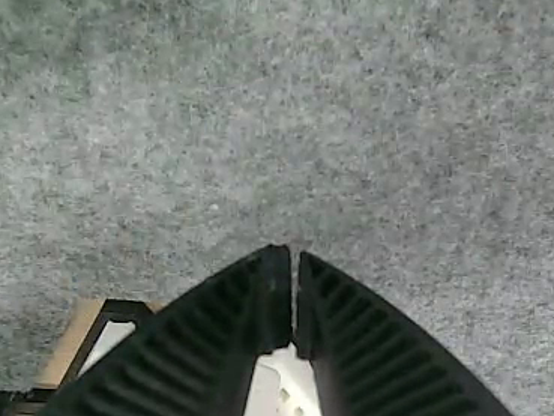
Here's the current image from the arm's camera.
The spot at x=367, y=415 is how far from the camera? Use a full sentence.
From the viewpoint of this photo, the spot at x=367, y=415 is 9.3cm away.
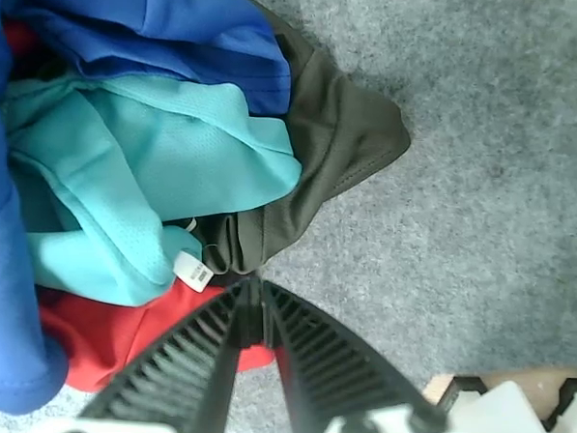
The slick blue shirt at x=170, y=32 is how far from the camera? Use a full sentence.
From the viewpoint of this photo, the slick blue shirt at x=170, y=32 is 16.1cm away.
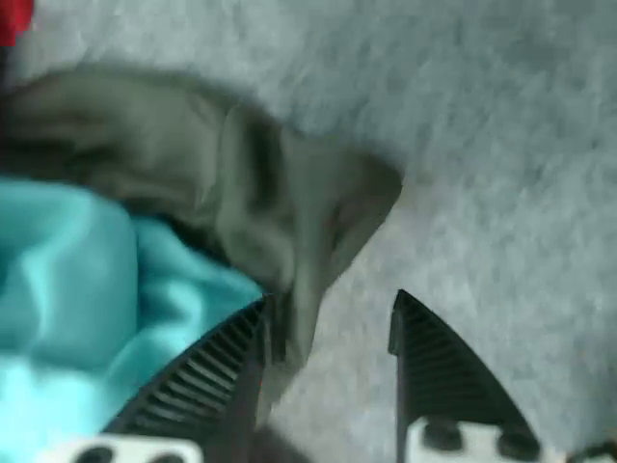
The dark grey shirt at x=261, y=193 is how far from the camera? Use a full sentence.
From the viewpoint of this photo, the dark grey shirt at x=261, y=193 is 14.8cm away.
